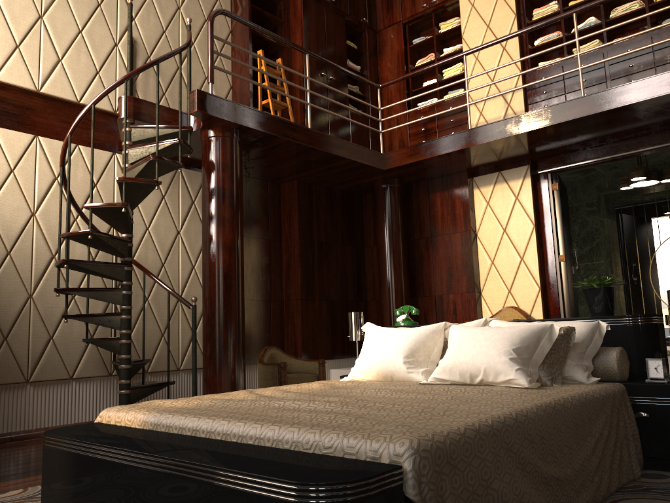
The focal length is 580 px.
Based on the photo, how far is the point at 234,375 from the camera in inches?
163

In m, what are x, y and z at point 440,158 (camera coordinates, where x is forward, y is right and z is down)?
(5.39, 0.98, -0.86)

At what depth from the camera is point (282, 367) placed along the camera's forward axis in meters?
4.64

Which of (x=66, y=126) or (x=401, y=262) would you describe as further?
(x=401, y=262)

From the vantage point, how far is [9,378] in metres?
3.90

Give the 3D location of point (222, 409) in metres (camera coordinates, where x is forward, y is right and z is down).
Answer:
(2.03, -0.39, 0.55)

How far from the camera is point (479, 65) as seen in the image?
19.4 feet

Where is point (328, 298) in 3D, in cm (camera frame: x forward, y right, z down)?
(603, -7, 49)

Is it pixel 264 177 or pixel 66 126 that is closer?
pixel 66 126

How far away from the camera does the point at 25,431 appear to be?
3922 millimetres

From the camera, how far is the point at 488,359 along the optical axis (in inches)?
94.1

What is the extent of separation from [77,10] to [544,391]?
14.6 ft

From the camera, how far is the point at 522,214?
548 cm

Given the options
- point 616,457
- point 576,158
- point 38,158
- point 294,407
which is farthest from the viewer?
point 576,158

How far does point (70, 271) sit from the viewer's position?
14.1 ft

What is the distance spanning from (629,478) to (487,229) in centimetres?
364

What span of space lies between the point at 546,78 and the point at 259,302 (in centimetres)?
323

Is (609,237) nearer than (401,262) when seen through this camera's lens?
No

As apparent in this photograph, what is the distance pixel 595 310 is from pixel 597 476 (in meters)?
1.10

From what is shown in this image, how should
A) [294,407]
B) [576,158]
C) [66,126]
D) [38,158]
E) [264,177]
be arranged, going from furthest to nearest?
[264,177] → [576,158] → [66,126] → [38,158] → [294,407]

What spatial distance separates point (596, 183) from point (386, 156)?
104 inches

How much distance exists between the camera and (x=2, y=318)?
154 inches

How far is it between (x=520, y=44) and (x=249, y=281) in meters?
3.51
